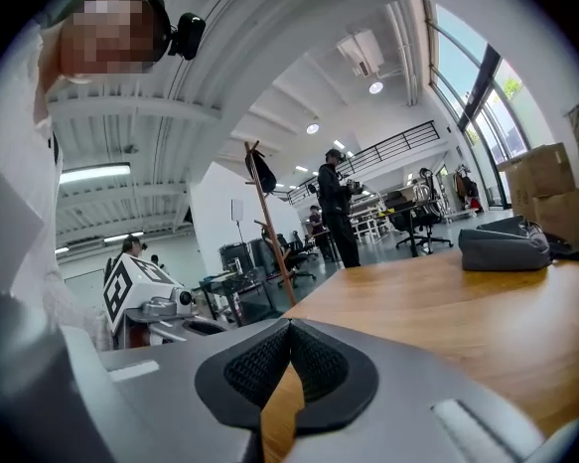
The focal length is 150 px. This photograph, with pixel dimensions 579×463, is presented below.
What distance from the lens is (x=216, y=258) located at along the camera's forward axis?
2720 millimetres

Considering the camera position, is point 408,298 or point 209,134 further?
point 209,134

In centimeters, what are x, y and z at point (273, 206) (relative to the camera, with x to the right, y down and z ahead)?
(-51.9, -83.1, 486.8)

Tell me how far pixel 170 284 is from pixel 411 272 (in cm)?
74.7

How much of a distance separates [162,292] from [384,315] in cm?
47.4

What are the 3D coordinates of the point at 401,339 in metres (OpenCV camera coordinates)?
(0.235, 0.220, 0.221)

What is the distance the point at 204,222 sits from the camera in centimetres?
268.2

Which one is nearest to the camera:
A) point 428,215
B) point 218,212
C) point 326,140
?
point 428,215

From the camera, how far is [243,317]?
1547mm

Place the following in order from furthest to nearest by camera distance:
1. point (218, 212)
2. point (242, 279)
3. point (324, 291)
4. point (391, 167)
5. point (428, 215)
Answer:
point (391, 167)
point (218, 212)
point (428, 215)
point (242, 279)
point (324, 291)

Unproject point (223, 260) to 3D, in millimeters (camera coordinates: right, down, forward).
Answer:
(-1289, 563, 2773)

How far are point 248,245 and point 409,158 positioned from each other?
625.4 cm

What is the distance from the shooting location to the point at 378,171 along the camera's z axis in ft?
17.134

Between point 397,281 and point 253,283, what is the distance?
131.0cm

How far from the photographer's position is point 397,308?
32.8cm

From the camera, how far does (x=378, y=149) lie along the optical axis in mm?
5037

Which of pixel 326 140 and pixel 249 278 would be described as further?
pixel 326 140

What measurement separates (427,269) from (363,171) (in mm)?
6226

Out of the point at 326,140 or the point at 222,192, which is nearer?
the point at 222,192

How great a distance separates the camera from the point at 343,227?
1366 millimetres

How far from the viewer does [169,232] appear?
4108 mm

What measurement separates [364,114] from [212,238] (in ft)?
22.275

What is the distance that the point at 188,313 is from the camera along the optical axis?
15.6cm
